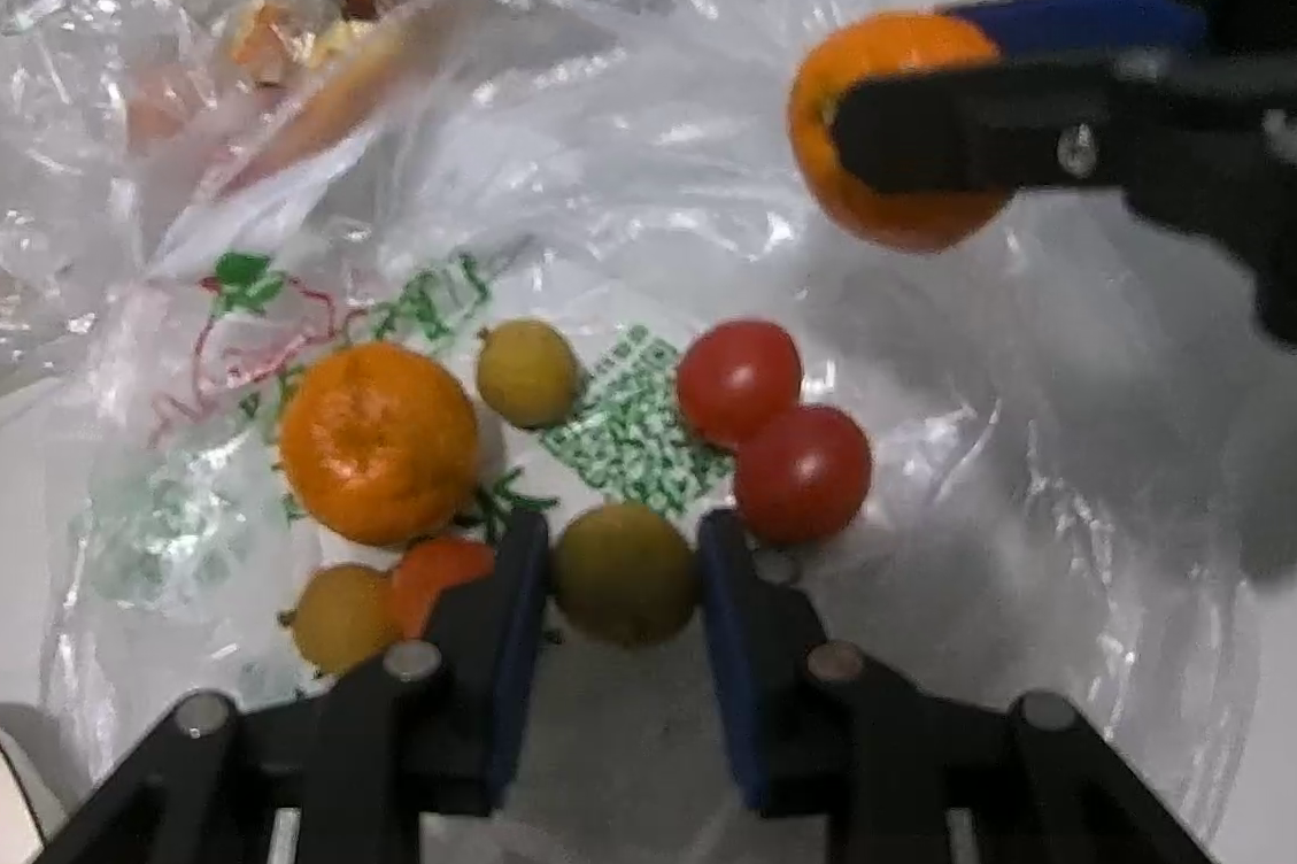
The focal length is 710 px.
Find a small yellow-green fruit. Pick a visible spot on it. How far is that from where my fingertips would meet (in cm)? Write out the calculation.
Where the fingertips would meet: pixel (613, 539), depth ≈ 13.1 cm
Small yellow-green fruit: pixel (625, 578), depth ≈ 10.8 cm
Forward = object depth - fingertip depth = 10.8 - 13.1 = -2.3 cm
Right of the fingertips ≈ 0.2 cm
Down from the fingertips ≈ 0.1 cm
Total distance = √(forward² + right² + down²) = √((-2.3)² + 0.2² + 0.1²) = 2.3 cm
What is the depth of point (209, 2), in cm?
30.5
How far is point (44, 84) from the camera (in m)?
0.199
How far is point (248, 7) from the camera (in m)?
0.320
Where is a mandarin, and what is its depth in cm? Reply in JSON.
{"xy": [378, 442], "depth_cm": 13.3}
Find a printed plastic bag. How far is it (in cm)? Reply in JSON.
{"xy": [414, 303], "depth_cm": 20.3}
